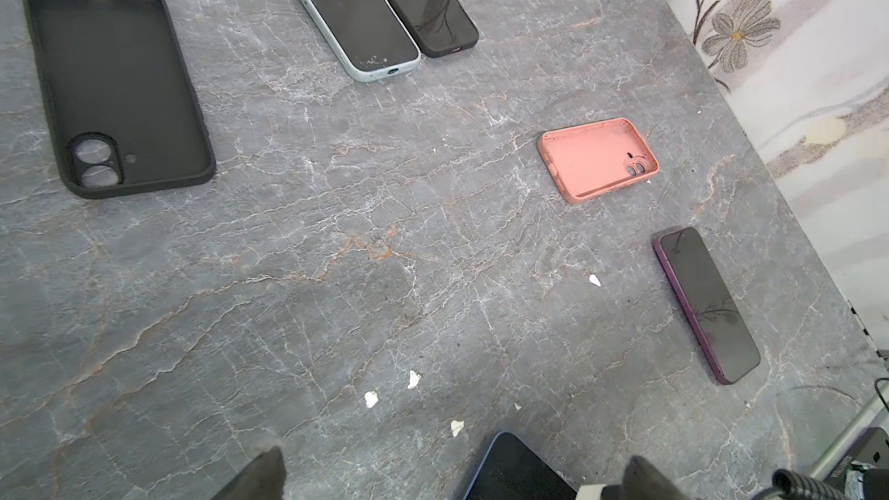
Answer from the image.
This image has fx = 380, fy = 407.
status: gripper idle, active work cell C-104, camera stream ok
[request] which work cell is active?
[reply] The active work cell is C-104.
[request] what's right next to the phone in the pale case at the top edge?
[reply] Another phone, a black one, is right next to it.
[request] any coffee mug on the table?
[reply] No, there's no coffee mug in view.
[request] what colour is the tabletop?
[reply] The tabletop is grey with pale and rusty veining.
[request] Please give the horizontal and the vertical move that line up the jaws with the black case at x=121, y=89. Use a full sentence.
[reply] The alignment correction needed for the black case at x=121, y=89 in the tool frame is 20.9 centimeters left and 6.7 centimeters up.
